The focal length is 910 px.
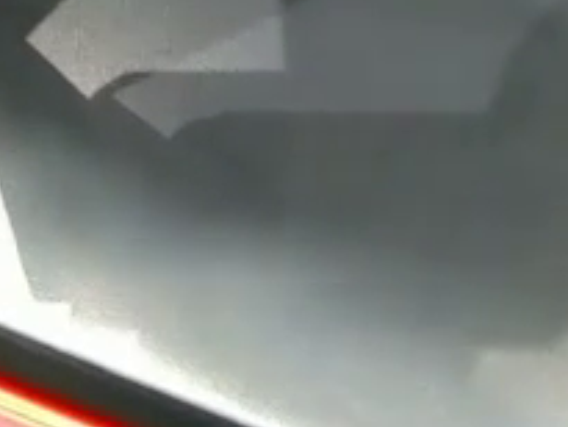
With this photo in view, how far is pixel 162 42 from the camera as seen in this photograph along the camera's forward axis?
0.14m

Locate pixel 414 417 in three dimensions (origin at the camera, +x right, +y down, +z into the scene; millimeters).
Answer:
(21, 33, 154)

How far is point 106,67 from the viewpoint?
0.465 feet

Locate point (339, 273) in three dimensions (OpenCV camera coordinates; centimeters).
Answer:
(0.9, 0.9, 14.8)

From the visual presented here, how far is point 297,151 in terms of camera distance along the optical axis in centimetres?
14.4

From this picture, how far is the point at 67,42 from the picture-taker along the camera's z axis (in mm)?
141

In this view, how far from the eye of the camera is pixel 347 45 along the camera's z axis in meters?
0.14

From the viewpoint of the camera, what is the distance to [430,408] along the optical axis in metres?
0.15

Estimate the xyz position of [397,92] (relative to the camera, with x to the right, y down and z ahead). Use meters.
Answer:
(0.018, -0.019, 0.142)

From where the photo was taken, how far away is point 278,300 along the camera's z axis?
5.88 inches

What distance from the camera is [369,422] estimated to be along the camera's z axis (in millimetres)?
154

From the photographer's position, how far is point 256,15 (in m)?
0.14
